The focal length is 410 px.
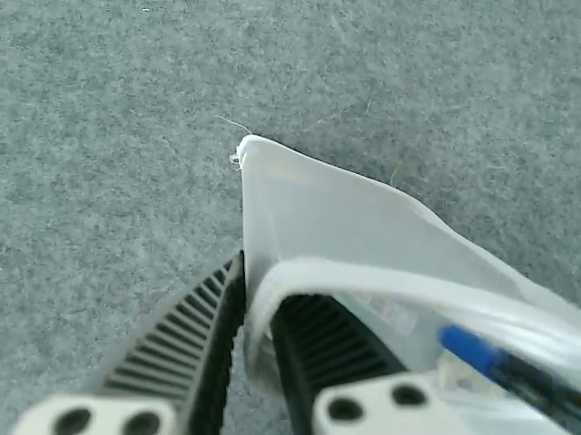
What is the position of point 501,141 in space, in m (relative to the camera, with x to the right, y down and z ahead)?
(0.157, -0.058, 0.306)

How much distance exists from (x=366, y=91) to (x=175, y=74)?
0.450 feet

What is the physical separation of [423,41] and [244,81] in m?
0.14

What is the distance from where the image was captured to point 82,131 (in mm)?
275

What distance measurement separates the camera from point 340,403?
74mm

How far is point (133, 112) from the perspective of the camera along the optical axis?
0.923ft

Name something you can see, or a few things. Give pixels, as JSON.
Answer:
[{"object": "translucent pouch", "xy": [345, 218]}]

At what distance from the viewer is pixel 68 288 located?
0.26 meters

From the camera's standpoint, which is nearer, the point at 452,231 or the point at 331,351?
the point at 331,351

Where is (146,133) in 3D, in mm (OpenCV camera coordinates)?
(-97, -59, 280)

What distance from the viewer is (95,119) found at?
0.28 metres

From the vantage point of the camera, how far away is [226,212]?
276 mm

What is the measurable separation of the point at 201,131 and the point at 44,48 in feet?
0.40

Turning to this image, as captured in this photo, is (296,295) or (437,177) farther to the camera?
(437,177)

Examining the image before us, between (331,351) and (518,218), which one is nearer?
(331,351)

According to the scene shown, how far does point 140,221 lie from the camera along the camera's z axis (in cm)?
27.0

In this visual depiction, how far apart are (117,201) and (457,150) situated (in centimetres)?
24.1

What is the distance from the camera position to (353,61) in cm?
30.3
